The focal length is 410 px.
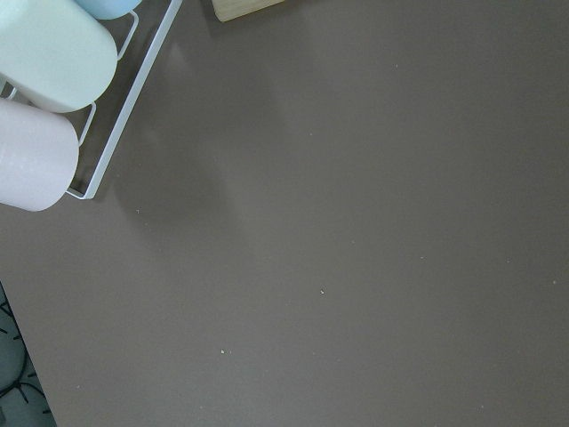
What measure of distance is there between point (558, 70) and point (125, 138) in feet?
1.24

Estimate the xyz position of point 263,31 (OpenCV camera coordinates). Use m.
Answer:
(-0.019, -0.162, 0.363)

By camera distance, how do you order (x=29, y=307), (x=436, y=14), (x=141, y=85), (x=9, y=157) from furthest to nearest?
(x=29, y=307), (x=141, y=85), (x=436, y=14), (x=9, y=157)

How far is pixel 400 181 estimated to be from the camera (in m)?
0.36

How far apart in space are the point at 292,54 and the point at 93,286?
0.28m

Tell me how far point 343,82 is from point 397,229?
13.6 centimetres

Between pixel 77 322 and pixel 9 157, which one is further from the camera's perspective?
pixel 77 322

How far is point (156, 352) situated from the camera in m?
0.39

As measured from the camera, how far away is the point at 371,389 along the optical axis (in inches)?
14.51

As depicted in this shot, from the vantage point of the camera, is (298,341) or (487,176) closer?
(487,176)

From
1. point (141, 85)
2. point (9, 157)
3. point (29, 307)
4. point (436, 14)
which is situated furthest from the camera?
point (29, 307)

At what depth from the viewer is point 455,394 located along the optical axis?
0.36m

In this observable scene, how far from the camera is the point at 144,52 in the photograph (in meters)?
0.38

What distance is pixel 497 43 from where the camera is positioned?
340 millimetres

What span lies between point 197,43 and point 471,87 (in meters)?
0.24

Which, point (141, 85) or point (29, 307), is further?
point (29, 307)

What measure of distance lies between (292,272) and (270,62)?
18.7 centimetres

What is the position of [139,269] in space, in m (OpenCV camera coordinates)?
(-0.137, 0.051, 0.389)

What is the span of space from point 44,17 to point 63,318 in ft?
0.91

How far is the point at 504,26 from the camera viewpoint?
33.9 cm

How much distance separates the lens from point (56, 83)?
275 mm

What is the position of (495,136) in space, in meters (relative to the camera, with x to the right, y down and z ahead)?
(0.176, -0.066, 0.344)

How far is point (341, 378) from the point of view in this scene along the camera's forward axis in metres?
0.37
